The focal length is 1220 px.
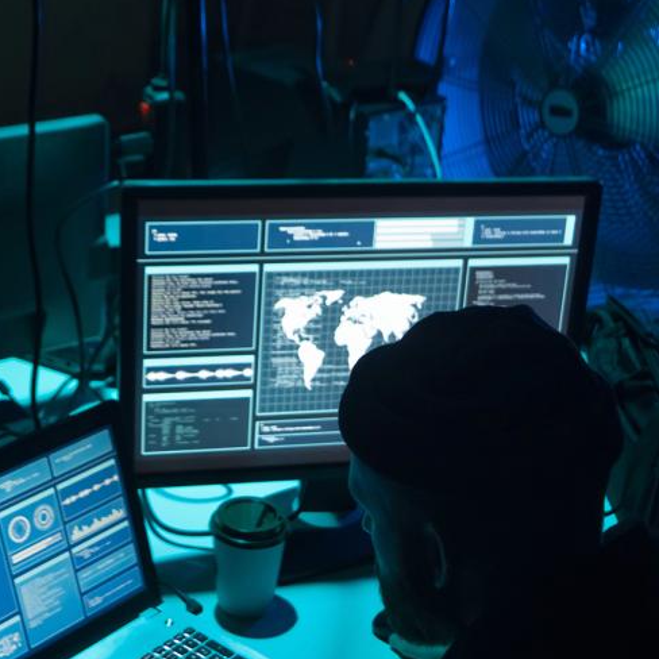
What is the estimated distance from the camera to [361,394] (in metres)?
1.00

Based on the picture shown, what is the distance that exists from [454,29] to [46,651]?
120 cm

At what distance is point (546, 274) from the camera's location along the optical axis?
1.56m

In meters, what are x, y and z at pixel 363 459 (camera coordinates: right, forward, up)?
(0.03, 0.98, -0.11)

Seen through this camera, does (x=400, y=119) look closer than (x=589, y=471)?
No

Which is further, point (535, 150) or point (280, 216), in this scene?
point (535, 150)

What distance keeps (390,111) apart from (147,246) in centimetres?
71

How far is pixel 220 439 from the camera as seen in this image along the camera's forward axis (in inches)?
58.7

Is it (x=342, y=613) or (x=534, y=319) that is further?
(x=342, y=613)

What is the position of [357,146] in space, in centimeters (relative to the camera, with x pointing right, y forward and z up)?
(4, 198, 29)

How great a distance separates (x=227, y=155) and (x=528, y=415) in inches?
43.1

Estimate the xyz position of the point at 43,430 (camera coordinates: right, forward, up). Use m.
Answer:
(-0.30, 1.27, -0.11)

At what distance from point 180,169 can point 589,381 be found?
1.04 meters

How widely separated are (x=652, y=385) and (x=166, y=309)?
0.65 m

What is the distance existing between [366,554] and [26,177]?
0.68 meters

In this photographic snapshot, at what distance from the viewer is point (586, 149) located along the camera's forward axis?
6.19 feet

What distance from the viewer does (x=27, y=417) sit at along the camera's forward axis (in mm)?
1833

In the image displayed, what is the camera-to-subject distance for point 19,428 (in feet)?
5.90

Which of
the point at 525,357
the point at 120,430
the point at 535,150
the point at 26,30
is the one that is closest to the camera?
the point at 525,357

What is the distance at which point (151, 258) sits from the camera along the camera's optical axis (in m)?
1.39

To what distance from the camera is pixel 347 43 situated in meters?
3.99

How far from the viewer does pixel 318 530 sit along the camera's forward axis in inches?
62.3

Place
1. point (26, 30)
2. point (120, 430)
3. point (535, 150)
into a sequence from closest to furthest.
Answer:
point (120, 430) → point (535, 150) → point (26, 30)
